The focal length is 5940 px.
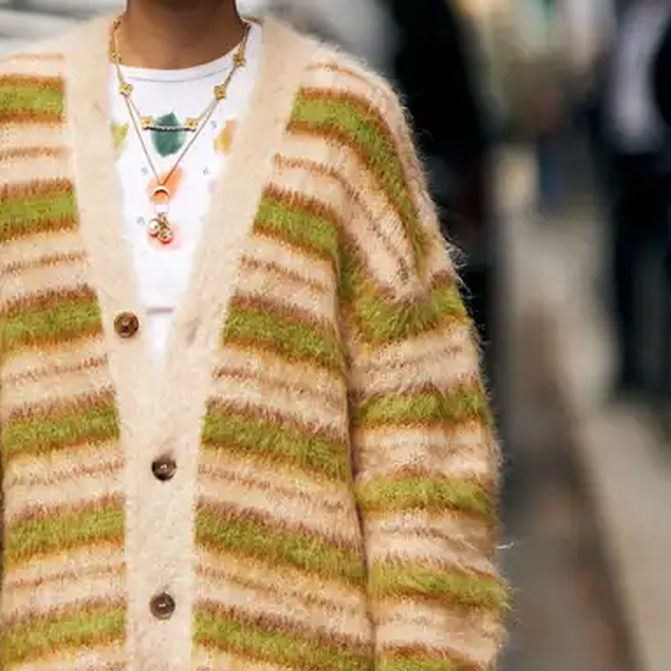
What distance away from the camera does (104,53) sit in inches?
226

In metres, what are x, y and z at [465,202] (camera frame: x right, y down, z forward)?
(0.43, -0.44, 19.75)

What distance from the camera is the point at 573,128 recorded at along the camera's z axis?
71.4m

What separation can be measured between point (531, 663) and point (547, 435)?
35.1ft

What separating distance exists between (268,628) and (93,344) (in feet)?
1.03

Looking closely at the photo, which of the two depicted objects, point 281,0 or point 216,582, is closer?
point 216,582

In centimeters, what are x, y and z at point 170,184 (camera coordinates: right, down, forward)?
(-16, -14, 568)

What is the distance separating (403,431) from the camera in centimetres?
557

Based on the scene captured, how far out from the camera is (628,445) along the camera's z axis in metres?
23.6

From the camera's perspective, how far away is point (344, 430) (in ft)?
18.4

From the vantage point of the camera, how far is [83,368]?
557cm

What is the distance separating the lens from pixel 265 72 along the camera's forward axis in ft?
18.7

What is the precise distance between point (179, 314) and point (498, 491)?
38 cm

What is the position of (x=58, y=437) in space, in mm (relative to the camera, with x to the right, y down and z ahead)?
(-260, 95, 5573)

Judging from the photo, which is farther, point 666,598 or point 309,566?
point 666,598

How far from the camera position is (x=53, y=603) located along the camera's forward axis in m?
5.57

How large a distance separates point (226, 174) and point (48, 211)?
0.17 meters

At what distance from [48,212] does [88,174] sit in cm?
5

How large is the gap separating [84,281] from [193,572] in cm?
30

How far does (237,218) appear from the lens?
18.4 ft

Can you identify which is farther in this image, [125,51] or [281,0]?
[281,0]
